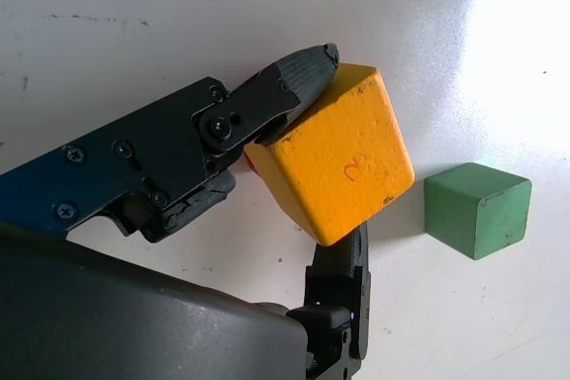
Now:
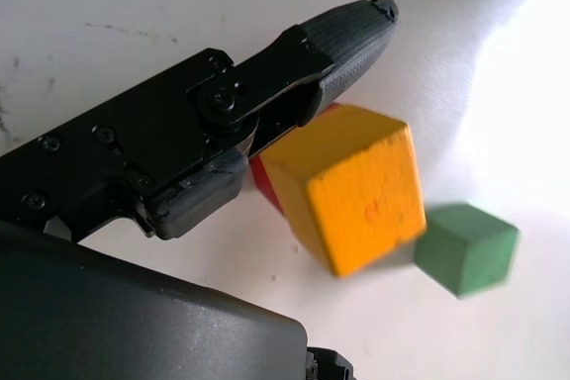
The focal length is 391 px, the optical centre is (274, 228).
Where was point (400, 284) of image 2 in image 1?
[413, 255]
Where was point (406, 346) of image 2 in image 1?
[427, 319]
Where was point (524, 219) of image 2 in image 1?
[538, 172]
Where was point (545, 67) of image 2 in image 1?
[542, 8]
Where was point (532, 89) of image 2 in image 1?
[531, 33]
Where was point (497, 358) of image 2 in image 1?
[526, 324]
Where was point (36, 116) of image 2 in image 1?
[15, 117]
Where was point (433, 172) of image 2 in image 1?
[434, 133]
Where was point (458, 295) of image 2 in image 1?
[474, 257]
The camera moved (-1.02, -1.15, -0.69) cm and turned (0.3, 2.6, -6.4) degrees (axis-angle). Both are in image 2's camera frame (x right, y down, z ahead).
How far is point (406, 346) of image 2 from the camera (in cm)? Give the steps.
Same point in image 1: (427, 319)
Lens distortion: small
Corrected for the turn = (427, 319) rotated by (-0.3, -2.6, 6.4) degrees = (396, 335)
Shift in y = 335 - 346 = -11 px
Pixels from centre = 335 - 228 = 107 px
Depth = (focal length * move down - pixels from centre * move ahead) / shift = (391 * (-1.15) - 107 * (-0.69)) / (-11) = (-449.65 - (-73.83)) / (-11) = -375.82 / (-11) = 34.2 cm
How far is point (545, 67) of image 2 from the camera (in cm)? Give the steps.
Same point in image 1: (542, 8)
Lens distortion: small
Corrected for the turn = (542, 8) rotated by (-0.3, -2.6, 6.4) degrees = (538, 47)
Shift in y = 47 - 67 = -20 px
Pixels from centre = 47 - 228 = -181 px
Depth = (focal length * move down - pixels from centre * move ahead) / shift = (391 * (-1.15) - (-181) * (-0.69)) / (-20) = (-449.65 - 124.89) / (-20) = -574.54 / (-20) = 28.7 cm
